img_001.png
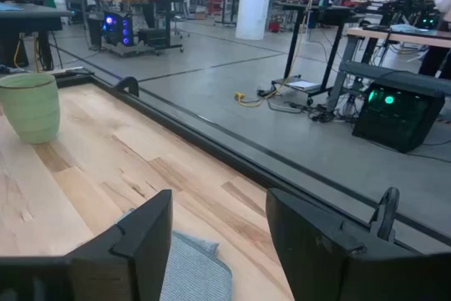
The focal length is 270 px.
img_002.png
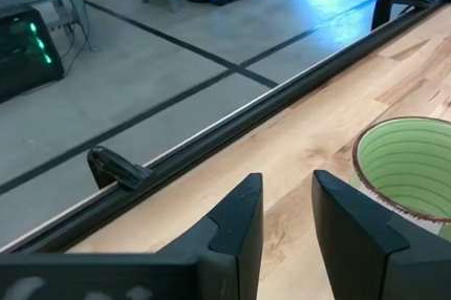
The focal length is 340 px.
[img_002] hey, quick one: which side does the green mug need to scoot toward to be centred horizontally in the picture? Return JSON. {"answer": "left"}
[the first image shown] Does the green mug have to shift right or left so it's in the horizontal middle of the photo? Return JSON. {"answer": "right"}
